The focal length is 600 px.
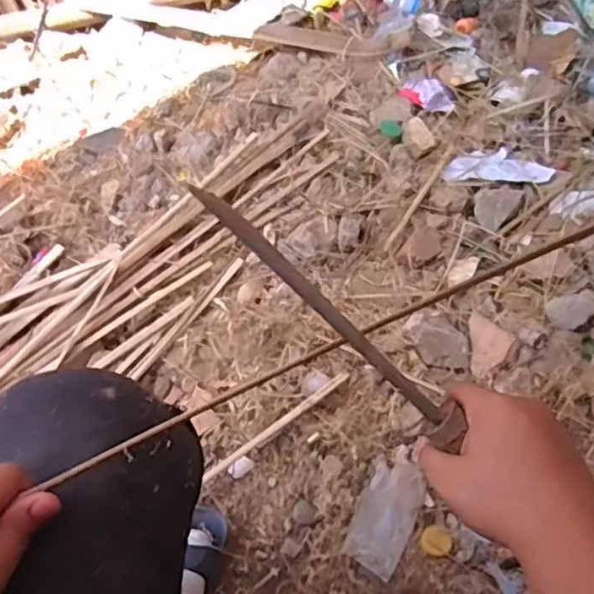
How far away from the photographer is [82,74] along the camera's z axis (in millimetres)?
1277

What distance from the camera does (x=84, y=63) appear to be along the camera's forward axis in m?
1.291

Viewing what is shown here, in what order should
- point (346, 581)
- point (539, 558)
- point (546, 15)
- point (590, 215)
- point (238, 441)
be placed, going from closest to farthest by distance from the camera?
1. point (539, 558)
2. point (346, 581)
3. point (238, 441)
4. point (590, 215)
5. point (546, 15)

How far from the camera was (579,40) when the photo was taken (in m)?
1.200

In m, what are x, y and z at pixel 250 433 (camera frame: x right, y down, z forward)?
(-0.065, 0.193, 0.834)

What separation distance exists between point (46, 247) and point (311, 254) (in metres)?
0.474

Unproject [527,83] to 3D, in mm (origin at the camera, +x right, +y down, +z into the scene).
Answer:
(445, -410, 1150)

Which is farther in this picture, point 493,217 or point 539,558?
point 493,217

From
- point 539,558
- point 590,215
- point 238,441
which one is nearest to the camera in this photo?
point 539,558

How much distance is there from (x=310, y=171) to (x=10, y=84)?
2.141ft

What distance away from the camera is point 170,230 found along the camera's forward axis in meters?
1.029

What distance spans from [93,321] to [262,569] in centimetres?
45.1

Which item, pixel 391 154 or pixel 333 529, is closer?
pixel 333 529

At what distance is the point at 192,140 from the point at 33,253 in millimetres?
350

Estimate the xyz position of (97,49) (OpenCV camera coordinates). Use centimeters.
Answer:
(-41.3, -51.3, 131.1)

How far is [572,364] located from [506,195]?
0.310 metres

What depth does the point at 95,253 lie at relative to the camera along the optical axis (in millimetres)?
1063

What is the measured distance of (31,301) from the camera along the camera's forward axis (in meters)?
1.017

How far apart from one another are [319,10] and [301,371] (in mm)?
867

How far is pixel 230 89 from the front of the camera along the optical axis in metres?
1.236

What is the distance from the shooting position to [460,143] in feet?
3.663

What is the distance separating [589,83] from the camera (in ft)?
3.792
